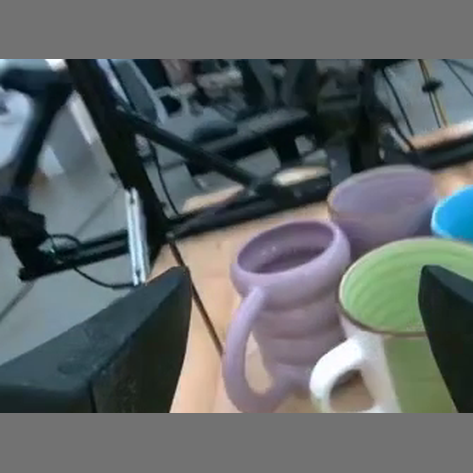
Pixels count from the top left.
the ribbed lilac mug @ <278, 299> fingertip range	197 millimeters
